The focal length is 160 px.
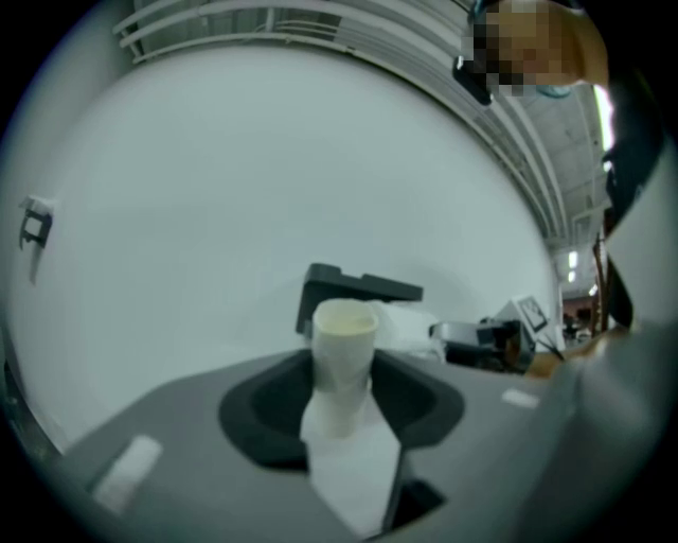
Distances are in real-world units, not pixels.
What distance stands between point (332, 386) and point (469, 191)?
783mm

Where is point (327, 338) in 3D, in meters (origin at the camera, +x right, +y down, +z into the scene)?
(-0.007, 0.035, 0.078)

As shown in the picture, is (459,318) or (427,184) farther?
(427,184)

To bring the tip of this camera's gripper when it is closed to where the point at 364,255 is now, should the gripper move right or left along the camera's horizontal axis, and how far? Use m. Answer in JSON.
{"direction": "right", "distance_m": 0.038}

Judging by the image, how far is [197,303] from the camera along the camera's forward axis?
203mm

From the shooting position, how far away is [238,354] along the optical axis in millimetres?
209

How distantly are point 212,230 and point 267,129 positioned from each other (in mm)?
283

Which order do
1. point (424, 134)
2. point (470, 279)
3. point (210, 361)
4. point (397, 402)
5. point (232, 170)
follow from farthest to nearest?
point (424, 134), point (470, 279), point (232, 170), point (210, 361), point (397, 402)

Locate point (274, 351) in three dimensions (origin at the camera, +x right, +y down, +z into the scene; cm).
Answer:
(-10.5, 12.9, 22.7)

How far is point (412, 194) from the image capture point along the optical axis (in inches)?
15.00

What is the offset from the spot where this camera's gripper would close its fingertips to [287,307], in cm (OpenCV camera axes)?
(-9.4, 0.5, 13.7)

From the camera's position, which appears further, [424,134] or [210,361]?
[424,134]

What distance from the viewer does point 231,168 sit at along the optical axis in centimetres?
25.4

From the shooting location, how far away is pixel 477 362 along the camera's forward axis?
15.3cm

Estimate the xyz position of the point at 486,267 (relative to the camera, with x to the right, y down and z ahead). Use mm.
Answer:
(512, -10, 446)

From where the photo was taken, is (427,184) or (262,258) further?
(427,184)

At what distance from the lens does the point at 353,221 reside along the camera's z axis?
310 millimetres

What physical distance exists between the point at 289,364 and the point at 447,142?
980 millimetres

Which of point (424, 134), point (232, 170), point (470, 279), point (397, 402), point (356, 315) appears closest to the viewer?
point (397, 402)

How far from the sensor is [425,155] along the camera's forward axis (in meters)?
0.453

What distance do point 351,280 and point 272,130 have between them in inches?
16.00

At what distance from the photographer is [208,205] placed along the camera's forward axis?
231mm

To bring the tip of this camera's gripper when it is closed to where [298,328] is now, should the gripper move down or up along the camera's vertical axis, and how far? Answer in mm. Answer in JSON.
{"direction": "down", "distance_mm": 39}

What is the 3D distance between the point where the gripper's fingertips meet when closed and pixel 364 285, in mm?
90

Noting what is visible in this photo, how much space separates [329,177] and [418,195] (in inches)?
9.79

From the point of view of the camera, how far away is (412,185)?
0.390 metres

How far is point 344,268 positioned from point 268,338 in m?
0.174
